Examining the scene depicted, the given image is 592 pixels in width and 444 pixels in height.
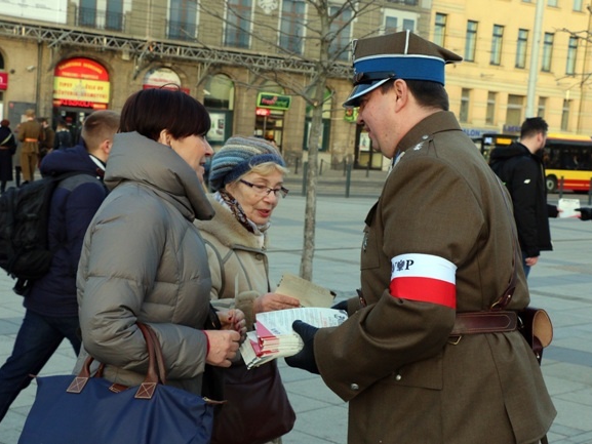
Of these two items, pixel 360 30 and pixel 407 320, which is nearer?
pixel 407 320

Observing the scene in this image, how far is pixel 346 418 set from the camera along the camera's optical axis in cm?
593

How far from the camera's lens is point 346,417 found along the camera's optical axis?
5954mm

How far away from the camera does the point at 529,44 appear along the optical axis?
181 feet

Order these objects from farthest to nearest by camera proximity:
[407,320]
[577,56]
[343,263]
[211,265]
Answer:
[577,56] → [343,263] → [211,265] → [407,320]

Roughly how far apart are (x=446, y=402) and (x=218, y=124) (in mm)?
42198

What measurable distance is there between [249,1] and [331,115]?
679 cm

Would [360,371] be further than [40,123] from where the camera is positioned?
No

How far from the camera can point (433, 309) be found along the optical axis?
244cm

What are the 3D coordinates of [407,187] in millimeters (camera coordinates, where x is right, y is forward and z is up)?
(298, 2567, 93)

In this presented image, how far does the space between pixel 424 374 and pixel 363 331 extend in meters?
0.21

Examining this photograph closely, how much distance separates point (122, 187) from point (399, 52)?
38.5 inches

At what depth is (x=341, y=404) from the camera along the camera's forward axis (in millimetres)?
6267

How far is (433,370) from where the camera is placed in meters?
2.59

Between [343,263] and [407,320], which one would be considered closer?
[407,320]

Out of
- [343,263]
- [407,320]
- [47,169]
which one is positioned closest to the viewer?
[407,320]

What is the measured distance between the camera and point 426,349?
250 cm

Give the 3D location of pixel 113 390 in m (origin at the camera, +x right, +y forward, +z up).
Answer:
(-0.53, 2.77, -0.49)

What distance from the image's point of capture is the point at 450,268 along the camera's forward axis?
247 centimetres

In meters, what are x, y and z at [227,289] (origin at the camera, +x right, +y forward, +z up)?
(-0.27, 3.80, -0.27)

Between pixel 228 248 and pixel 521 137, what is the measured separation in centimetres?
560

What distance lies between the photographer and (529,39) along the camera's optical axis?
5554cm

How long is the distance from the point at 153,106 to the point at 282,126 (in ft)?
143
